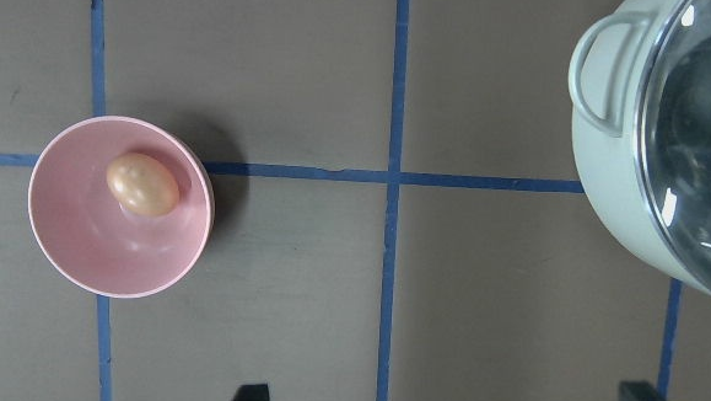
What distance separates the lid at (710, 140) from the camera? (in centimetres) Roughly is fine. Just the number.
42
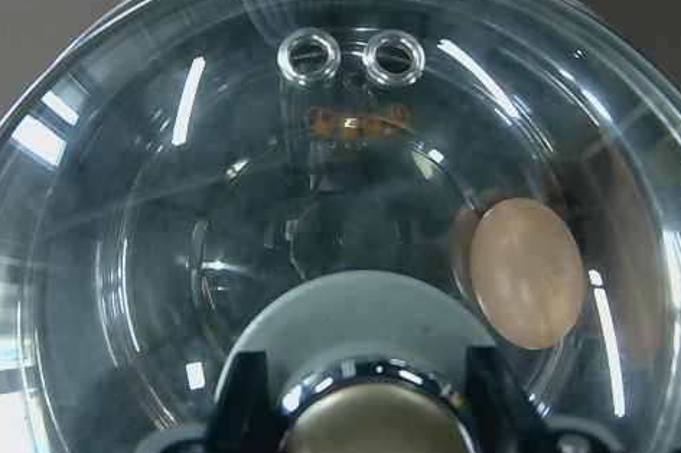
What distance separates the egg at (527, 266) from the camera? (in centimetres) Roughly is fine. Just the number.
24
